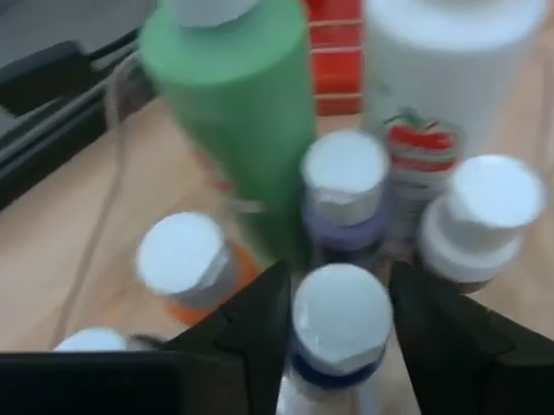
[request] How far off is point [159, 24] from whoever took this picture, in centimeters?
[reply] Somewhere near 10.7 centimeters.
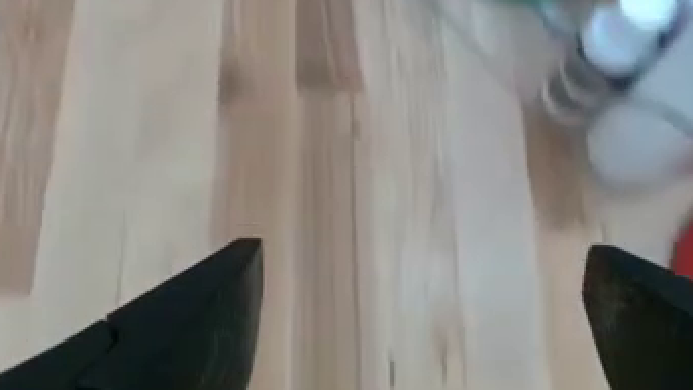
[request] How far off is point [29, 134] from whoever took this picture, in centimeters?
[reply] Somewhere near 36.1 centimeters.
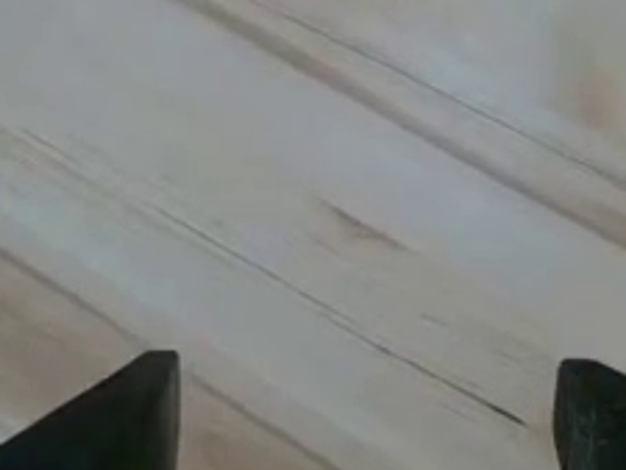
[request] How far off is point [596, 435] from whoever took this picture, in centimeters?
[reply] Somewhere near 9.4 centimeters.
